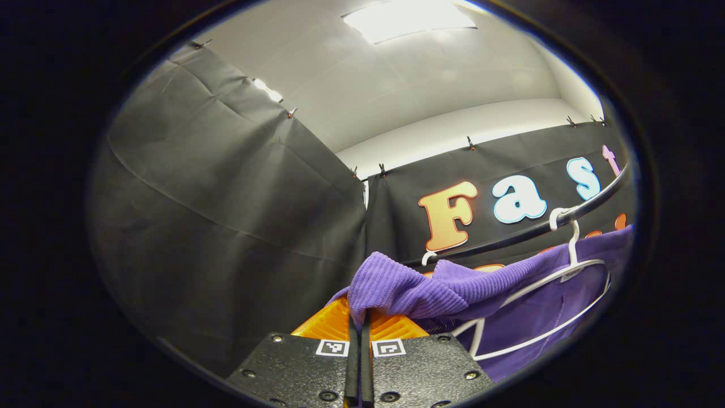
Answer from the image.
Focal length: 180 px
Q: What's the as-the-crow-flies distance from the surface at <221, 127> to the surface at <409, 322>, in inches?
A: 27.2 inches
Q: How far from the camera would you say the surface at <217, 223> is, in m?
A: 0.367 metres
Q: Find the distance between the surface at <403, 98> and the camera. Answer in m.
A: 1.562 metres
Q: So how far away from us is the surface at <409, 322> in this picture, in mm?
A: 85 millimetres
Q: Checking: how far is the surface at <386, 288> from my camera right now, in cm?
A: 10.1 centimetres
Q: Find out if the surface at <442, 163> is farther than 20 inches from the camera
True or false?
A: True
